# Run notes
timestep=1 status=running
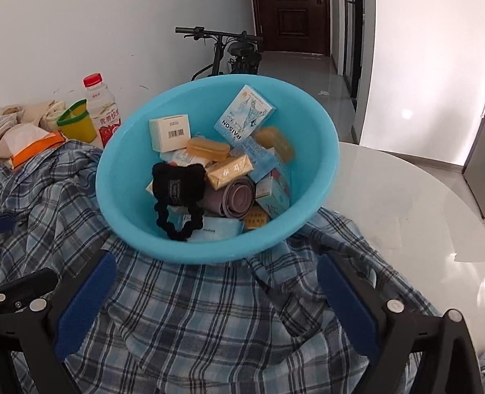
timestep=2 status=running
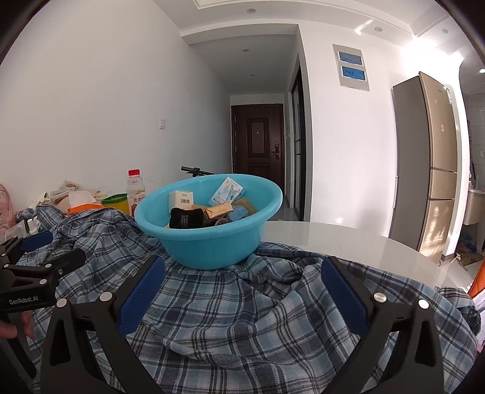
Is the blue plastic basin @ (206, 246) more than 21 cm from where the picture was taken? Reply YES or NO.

YES.

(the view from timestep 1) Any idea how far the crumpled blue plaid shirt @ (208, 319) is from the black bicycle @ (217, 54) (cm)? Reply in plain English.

About 133.8 cm, straight-line.

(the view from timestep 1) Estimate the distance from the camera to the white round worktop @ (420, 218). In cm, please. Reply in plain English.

Looks like 34.8 cm.

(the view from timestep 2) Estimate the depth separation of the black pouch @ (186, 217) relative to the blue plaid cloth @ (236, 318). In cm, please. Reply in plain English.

13.7 cm farther.

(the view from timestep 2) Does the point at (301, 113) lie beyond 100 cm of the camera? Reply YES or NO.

YES.

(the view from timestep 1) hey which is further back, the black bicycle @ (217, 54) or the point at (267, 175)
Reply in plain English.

It would be the black bicycle @ (217, 54).

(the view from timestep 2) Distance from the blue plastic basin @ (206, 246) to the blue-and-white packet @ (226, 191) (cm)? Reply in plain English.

It's about 21.7 cm.

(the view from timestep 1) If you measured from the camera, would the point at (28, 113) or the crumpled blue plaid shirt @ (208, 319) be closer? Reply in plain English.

the crumpled blue plaid shirt @ (208, 319)

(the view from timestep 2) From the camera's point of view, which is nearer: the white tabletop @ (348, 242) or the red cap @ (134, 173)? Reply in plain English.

The closer one is the white tabletop.

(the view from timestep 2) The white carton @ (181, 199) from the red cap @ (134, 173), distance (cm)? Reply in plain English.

23.9 cm

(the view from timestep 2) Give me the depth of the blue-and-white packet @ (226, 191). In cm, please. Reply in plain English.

Close to 47.4 cm.

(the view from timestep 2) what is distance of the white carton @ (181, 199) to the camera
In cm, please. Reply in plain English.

It's 43.4 cm away.

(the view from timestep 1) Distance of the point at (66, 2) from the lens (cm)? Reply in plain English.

The depth is 56.0 cm.

